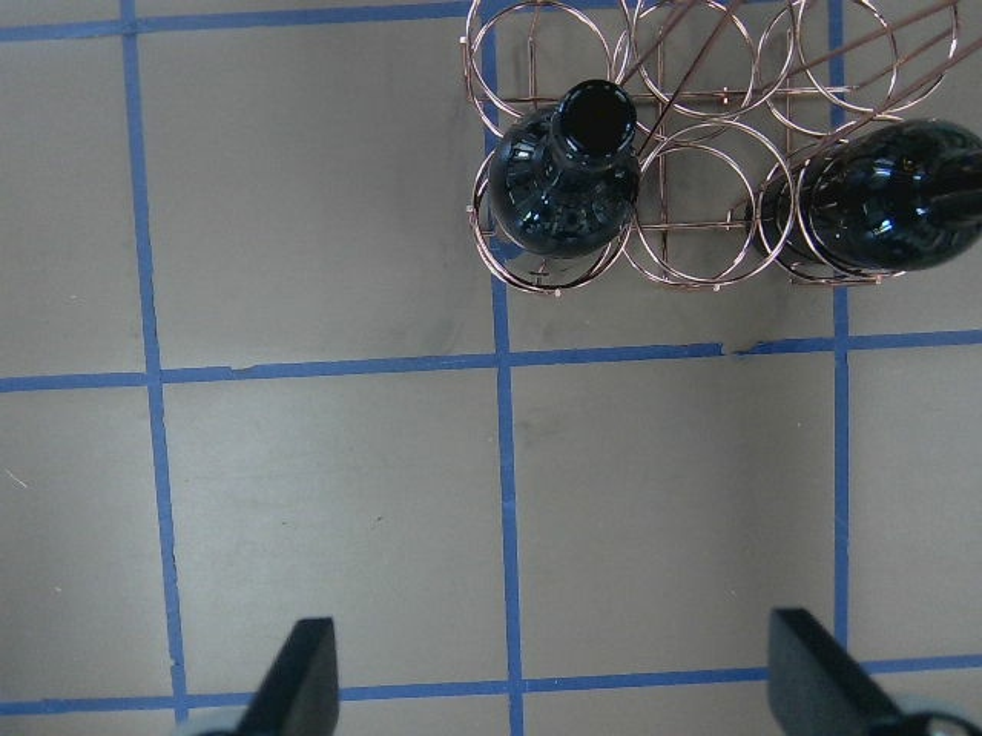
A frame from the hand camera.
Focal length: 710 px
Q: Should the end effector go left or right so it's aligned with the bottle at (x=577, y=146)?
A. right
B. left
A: A.
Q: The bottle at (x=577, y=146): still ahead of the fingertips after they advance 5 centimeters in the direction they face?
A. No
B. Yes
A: B.
